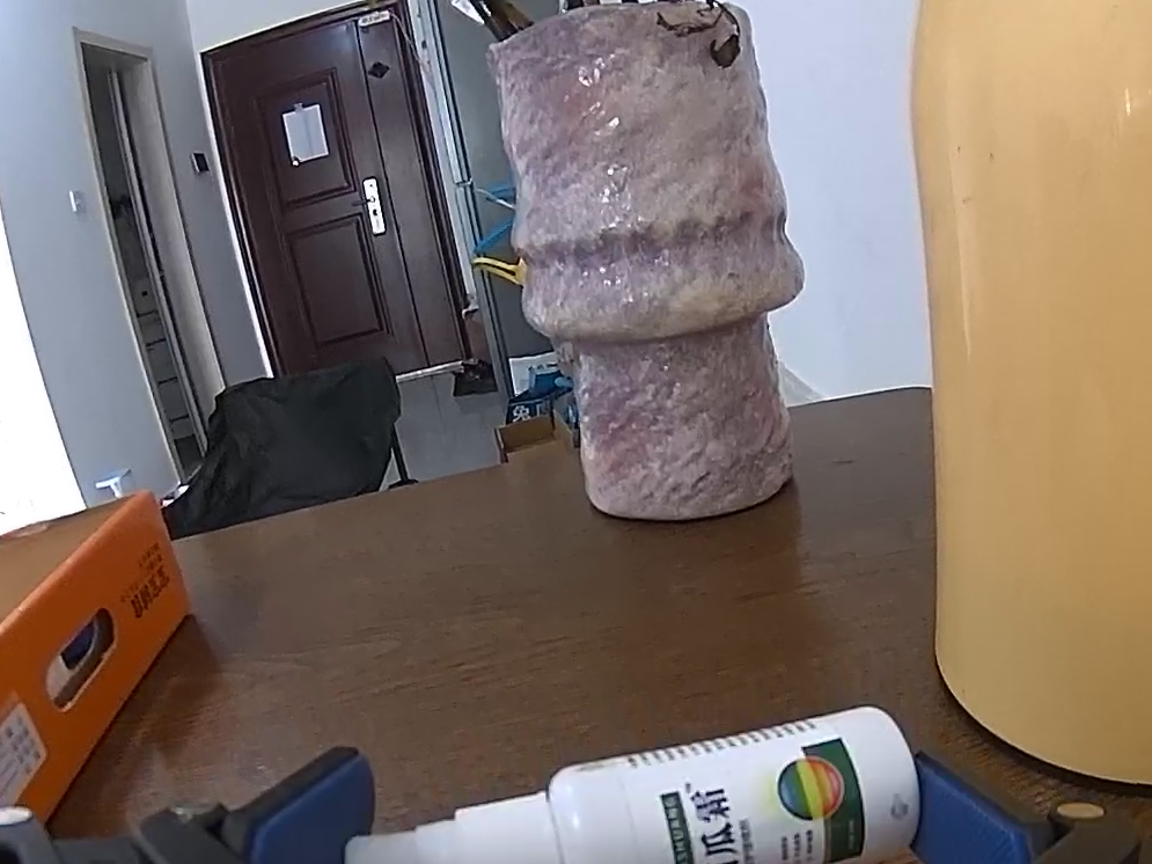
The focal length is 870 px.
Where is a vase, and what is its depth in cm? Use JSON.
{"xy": [650, 275], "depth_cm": 34.8}
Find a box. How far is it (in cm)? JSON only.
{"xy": [48, 645], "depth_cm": 28.3}
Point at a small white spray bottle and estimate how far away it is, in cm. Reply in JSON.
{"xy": [729, 833], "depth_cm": 12.0}
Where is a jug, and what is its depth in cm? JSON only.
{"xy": [1145, 297], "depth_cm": 15.8}
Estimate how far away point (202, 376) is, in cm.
365.6
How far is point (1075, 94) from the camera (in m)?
0.150
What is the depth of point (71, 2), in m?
2.348
